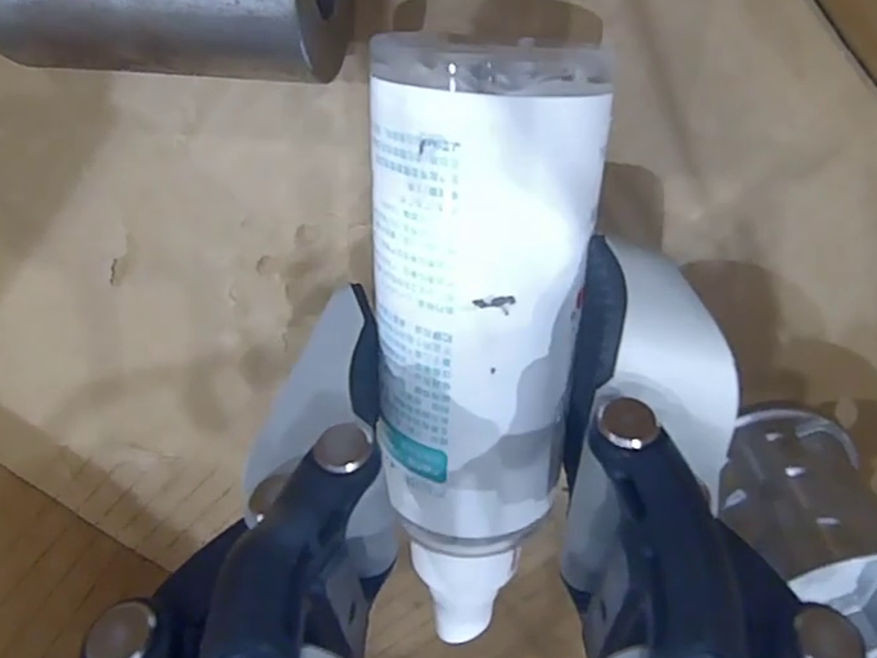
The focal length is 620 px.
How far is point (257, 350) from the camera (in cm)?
14.7
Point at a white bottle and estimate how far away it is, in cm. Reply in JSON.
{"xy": [488, 142], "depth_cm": 8.5}
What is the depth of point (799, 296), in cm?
13.8
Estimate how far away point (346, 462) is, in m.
0.08
